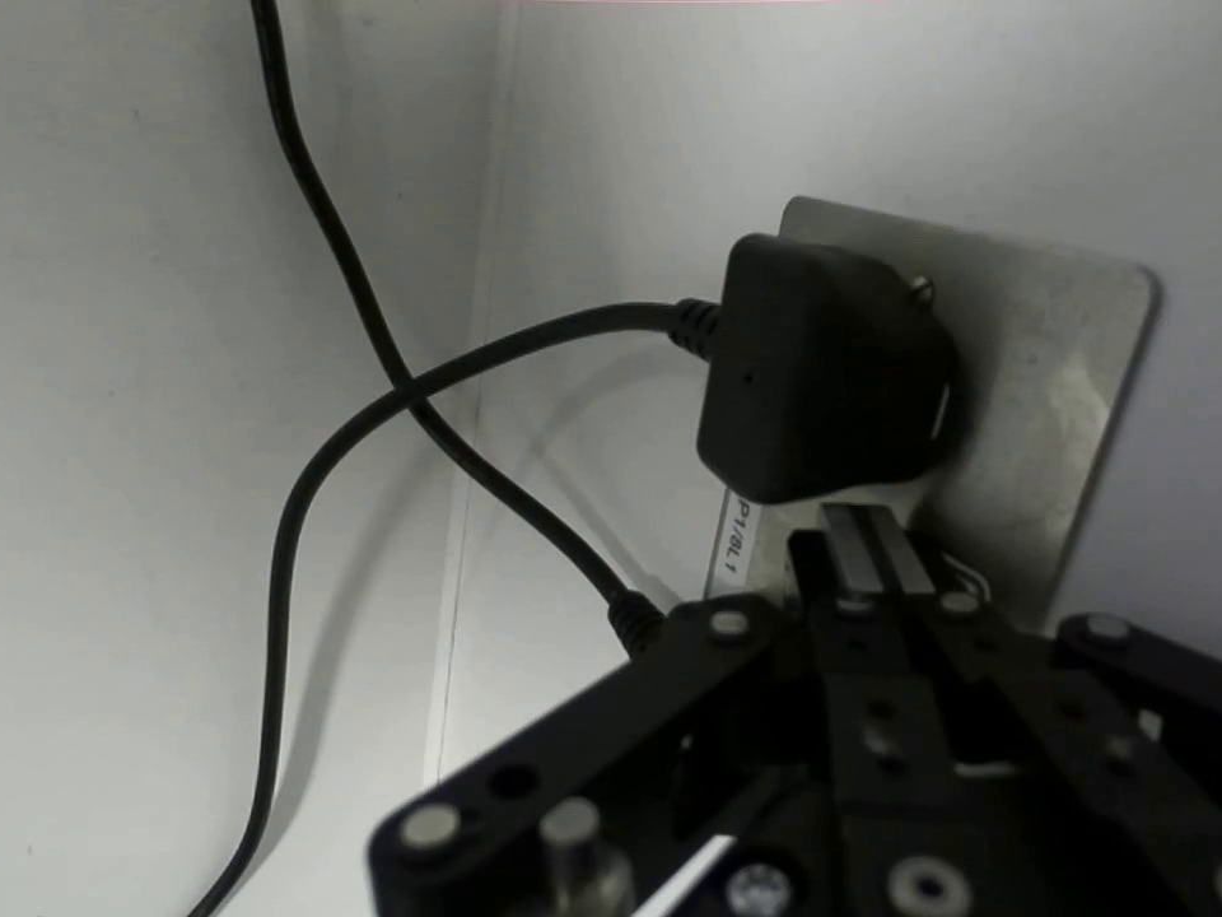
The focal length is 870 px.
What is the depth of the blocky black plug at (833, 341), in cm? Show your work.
Actual size ~ 4.5 cm
Endpoints: (806, 497), (849, 252)
Apparent size = sqrt((849 - 806)**2 + (497 - 252)**2) = 249 px
Depth = focal length * actual size / apparent size = 870 * 4.5 / 249 = 15.7 cm
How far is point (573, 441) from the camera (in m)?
0.280
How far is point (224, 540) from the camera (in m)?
0.313
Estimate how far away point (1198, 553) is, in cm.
12.4
